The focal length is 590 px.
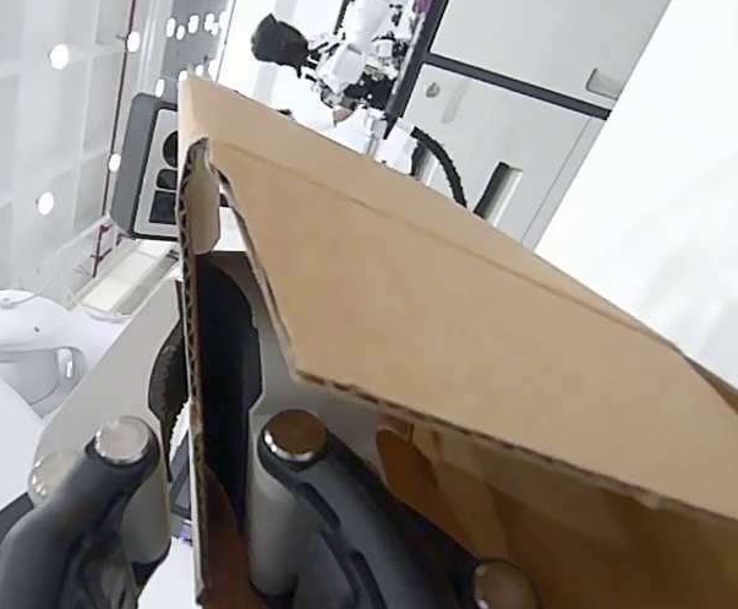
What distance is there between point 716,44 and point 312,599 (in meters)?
0.61

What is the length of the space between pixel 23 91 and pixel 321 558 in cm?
597.2

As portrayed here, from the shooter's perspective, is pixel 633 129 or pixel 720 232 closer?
pixel 720 232

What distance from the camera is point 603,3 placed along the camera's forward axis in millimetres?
890

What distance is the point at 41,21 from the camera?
4.81m

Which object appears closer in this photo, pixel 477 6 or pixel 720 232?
pixel 720 232

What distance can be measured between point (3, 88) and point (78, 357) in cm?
526.4

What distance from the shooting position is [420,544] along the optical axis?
7.7cm

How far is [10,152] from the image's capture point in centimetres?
480.3

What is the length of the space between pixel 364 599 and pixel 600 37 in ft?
3.25

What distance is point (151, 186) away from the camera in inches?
10.42

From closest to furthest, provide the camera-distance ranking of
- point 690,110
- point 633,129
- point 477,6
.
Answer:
point 690,110 → point 633,129 → point 477,6

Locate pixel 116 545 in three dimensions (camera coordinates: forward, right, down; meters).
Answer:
(0.077, -0.036, 0.034)

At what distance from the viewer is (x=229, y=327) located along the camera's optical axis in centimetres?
11.0

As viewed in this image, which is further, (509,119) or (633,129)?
(509,119)

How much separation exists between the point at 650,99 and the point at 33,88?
5.78 meters

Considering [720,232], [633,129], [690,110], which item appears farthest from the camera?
[633,129]

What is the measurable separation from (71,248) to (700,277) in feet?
21.80

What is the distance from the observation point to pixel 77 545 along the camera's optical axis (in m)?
0.07

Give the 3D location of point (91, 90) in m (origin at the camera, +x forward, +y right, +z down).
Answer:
(5.750, -2.962, -2.272)

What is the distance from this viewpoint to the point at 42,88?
197.69 inches

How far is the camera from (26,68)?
15.584 ft

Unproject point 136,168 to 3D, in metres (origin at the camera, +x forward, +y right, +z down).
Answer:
(0.262, -0.111, -0.064)
